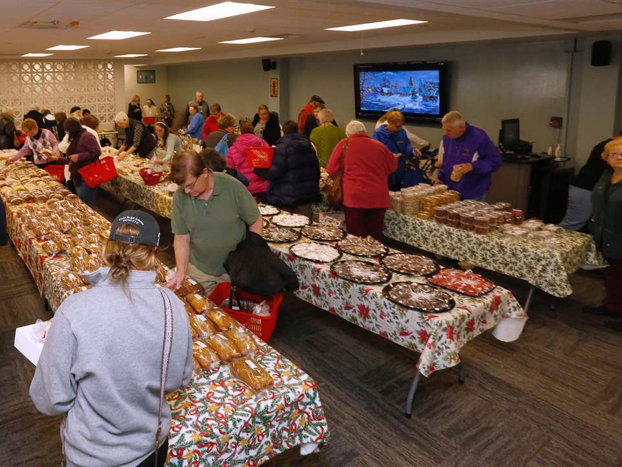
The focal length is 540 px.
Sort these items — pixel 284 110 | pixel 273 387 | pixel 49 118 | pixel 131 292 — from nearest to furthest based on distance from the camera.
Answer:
pixel 131 292
pixel 273 387
pixel 49 118
pixel 284 110

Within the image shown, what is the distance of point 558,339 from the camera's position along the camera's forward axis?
391cm

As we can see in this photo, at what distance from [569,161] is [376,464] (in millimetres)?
6053

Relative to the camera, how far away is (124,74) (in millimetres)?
16122

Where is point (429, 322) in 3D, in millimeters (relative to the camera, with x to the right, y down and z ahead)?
(606, 456, 2760)

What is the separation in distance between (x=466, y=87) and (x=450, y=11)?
14.8 feet

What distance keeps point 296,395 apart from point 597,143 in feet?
20.4

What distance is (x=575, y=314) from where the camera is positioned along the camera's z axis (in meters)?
4.33

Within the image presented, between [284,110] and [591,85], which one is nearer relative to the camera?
[591,85]

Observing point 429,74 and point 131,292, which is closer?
point 131,292

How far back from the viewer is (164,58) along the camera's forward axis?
12832 millimetres

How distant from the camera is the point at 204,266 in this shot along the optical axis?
10.9 ft

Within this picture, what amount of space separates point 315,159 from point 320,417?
135 inches

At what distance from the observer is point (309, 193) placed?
5.40 m

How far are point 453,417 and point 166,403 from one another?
1.84 metres

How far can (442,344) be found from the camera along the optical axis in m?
2.77

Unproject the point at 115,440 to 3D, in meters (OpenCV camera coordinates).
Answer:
(-0.58, 0.61, 1.61)

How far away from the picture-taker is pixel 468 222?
14.1ft

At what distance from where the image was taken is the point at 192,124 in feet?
30.7

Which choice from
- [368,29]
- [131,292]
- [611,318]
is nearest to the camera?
[131,292]

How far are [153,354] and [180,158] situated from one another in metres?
1.53

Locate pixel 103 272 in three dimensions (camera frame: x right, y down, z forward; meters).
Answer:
(-0.60, 0.11, 1.60)
